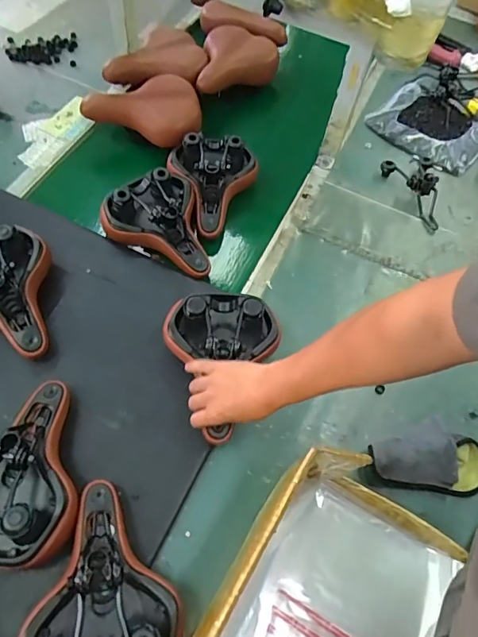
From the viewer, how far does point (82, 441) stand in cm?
71.2

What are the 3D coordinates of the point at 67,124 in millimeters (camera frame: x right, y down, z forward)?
(-406, -459, 1090)

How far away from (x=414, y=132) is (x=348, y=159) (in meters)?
0.17

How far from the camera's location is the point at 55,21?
1.33 metres

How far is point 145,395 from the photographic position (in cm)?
76.8

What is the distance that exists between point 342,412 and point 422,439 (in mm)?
132

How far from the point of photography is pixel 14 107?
3.688 feet

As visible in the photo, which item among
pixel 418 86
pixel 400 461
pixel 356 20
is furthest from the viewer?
pixel 418 86

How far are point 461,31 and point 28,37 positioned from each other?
123.0 cm

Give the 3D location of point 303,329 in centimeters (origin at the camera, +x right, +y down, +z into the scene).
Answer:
(12.2, 2.0, 86.7)

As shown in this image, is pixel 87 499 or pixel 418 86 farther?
pixel 418 86

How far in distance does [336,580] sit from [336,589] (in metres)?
0.01

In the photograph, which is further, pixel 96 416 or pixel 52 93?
pixel 52 93

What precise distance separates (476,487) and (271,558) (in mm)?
356

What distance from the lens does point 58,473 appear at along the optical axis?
25.30 inches

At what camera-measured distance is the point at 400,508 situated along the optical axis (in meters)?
0.64

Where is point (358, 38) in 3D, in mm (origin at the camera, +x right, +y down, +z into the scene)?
(220, -516, 850)

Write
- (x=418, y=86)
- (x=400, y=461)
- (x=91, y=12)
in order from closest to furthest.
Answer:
(x=400, y=461)
(x=418, y=86)
(x=91, y=12)

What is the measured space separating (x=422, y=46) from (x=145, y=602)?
3.225ft

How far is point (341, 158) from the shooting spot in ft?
3.50

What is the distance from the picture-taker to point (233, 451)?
2.439 feet

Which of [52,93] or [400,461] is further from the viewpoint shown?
[52,93]

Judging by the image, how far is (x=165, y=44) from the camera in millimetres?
1117
